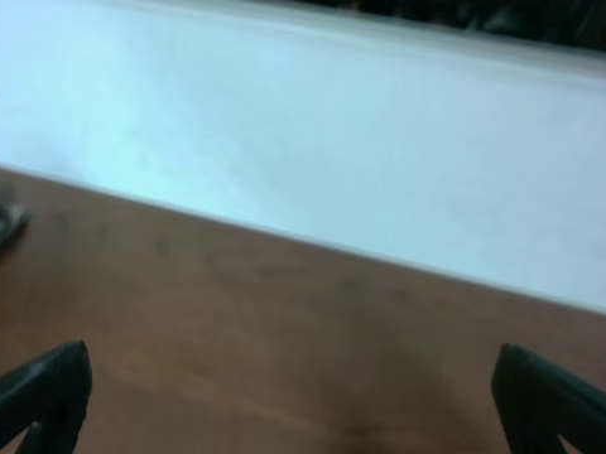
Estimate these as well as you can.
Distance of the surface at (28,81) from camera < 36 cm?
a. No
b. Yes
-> a.
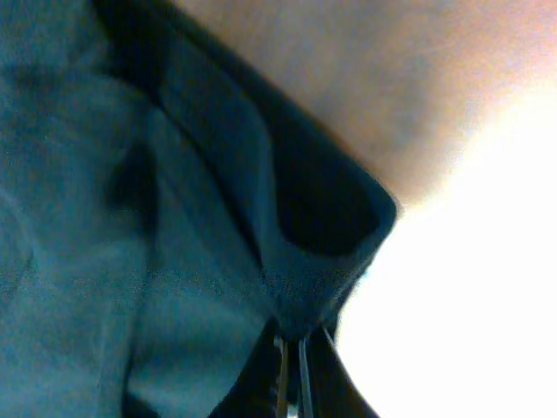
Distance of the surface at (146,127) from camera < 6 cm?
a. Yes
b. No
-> b.
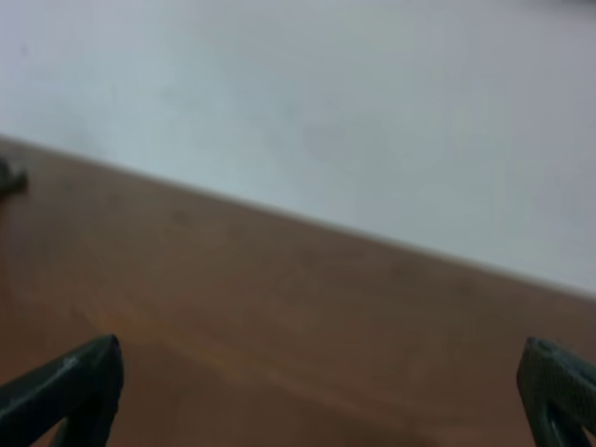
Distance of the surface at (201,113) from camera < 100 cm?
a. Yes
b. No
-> a.
